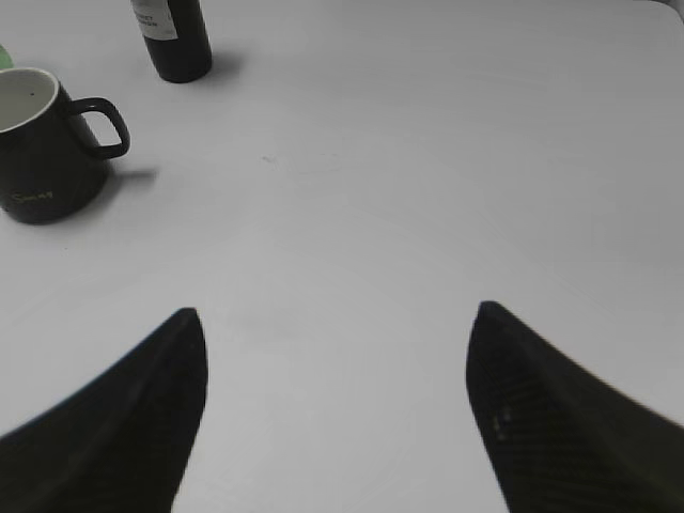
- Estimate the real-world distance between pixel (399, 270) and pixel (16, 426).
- 26.2 centimetres
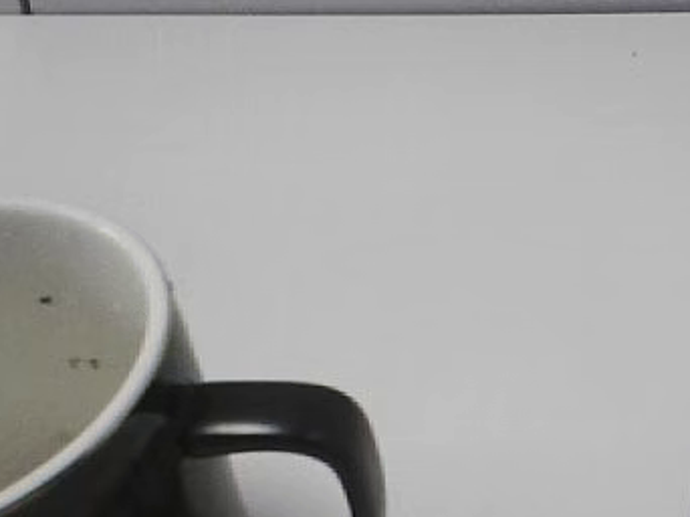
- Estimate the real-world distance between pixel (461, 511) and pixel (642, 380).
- 6.6 centimetres
